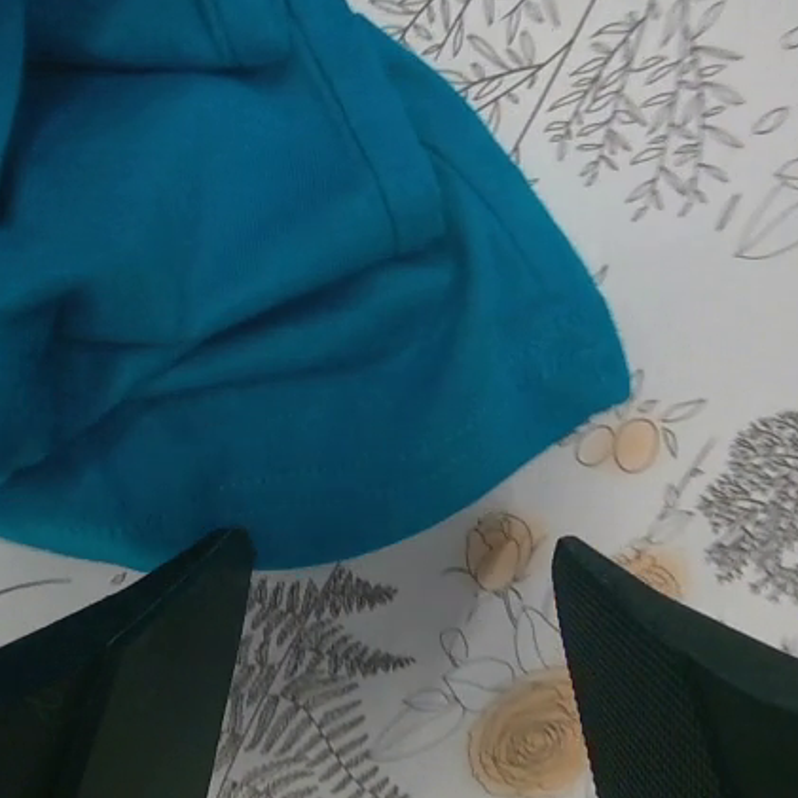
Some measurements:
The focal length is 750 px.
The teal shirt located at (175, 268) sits 6.8 cm from the gripper's fingertips.
